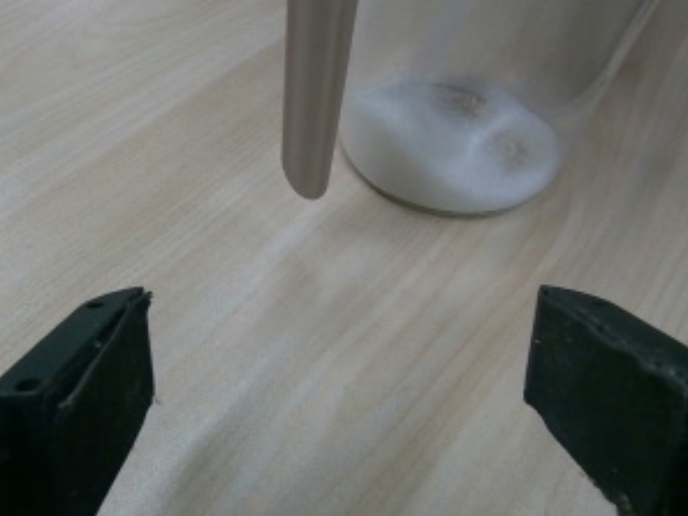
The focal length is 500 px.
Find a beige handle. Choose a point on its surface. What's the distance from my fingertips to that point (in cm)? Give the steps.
Where the fingertips would meet: at (344, 311), depth ≈ 11.4 cm
Beige handle: at (306, 79), depth ≈ 11.5 cm
Ahead = object depth - fingertip depth = 11.5 - 11.4 = 0.1 cm
Right of the fingertips ≈ -0.8 cm
Down from the fingertips ≈ -5.3 cm
Total distance = sqrt(ahead^2 + right^2 + down^2) = sqrt(0.1^2 + (-0.8)^2 + (-5.3)^2) = 5.4 cm
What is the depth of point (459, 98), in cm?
14.4
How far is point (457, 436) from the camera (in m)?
0.128
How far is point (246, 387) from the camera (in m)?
0.134
